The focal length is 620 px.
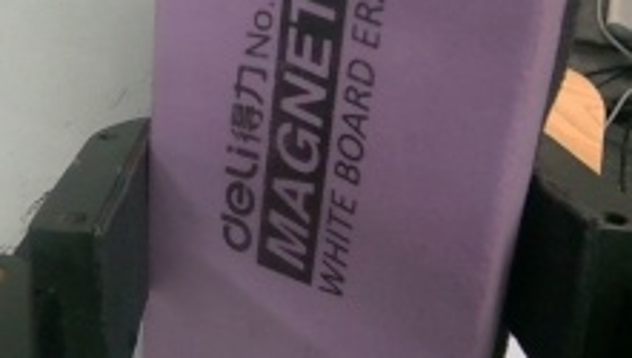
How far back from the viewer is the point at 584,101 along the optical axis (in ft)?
1.401

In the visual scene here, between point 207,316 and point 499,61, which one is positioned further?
point 207,316

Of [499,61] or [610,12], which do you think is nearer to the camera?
[499,61]

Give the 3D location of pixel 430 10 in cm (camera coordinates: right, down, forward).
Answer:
(1.2, -1.8, 6.6)

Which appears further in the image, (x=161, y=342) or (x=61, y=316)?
(x=161, y=342)

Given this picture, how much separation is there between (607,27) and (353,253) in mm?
1600

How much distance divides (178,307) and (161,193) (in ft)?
0.056

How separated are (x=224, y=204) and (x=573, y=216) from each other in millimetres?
41

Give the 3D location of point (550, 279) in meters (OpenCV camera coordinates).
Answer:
(0.027, 0.012, 0.077)

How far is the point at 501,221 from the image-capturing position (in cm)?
7.0

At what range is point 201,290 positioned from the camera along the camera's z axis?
8.7cm

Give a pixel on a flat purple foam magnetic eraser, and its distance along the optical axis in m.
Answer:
[353, 87], 0.071 m

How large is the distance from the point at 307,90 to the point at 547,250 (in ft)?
0.112

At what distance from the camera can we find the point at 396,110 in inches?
2.74

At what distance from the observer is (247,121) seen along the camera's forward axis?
0.077m

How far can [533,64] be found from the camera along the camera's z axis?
0.210 ft

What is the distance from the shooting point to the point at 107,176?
7.6 cm

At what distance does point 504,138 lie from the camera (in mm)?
67
